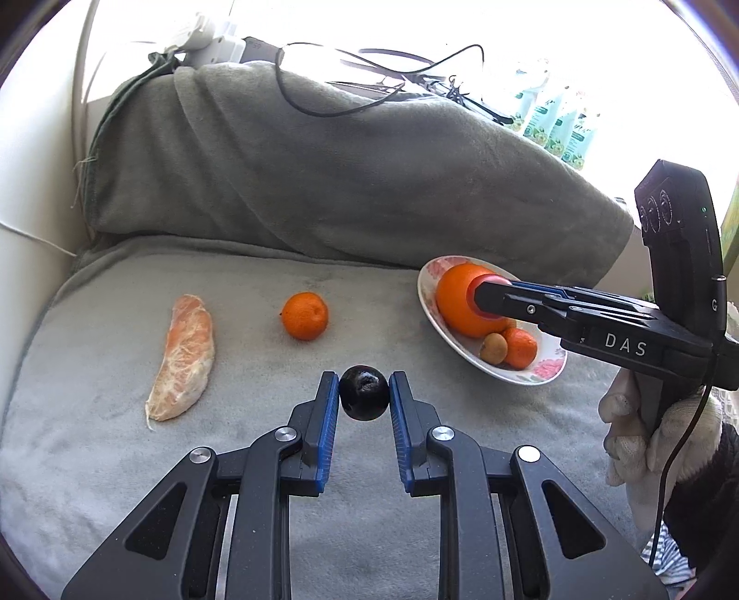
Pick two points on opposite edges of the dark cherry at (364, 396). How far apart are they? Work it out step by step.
Real span: about 2.5 cm
Edge pixels: (359, 365), (368, 420)
Span in pixels = sqrt((368 - 359)^2 + (420 - 365)^2) = 56 px
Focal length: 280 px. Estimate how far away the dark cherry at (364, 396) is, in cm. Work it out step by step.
Distance from the camera = focal length * real span / span in pixels = 280 * 2.5 / 56 = 12.5 cm
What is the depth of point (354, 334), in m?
0.238
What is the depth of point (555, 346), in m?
0.248
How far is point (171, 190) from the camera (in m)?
0.218
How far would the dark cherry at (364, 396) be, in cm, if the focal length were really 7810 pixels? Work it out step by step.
Distance from the camera = focal length * real span / span in pixels = 7810 * 2.5 / 56 = 348.7 cm
